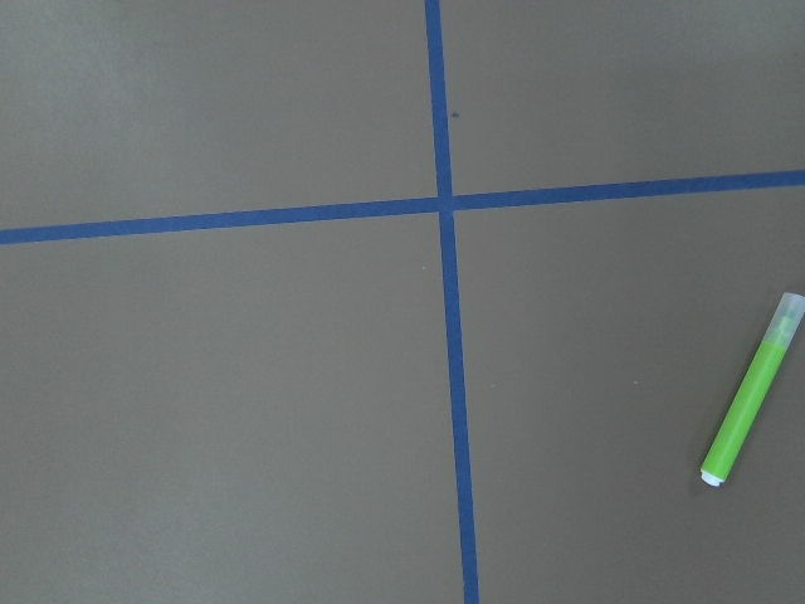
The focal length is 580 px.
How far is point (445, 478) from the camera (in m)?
0.402
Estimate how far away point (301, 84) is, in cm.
40.2
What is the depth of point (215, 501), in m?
0.409
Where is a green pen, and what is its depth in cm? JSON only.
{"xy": [751, 408], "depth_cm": 38.0}
